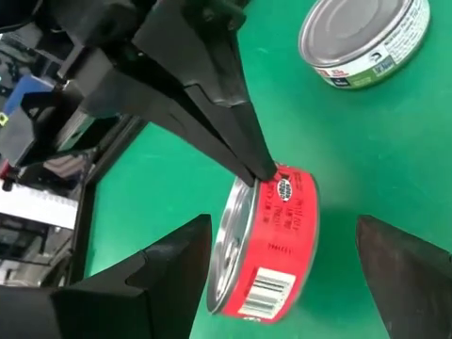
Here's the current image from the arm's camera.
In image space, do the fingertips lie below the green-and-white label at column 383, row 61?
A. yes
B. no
A

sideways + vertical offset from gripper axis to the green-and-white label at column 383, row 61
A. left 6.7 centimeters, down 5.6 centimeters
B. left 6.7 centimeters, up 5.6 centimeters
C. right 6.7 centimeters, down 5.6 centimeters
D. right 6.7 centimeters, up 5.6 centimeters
D

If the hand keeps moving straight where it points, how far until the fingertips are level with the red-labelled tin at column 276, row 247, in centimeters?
0.9 centimeters

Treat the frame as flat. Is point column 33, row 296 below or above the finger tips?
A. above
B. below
B

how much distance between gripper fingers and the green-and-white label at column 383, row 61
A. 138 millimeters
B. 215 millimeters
A

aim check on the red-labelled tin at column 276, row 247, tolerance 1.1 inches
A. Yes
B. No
A

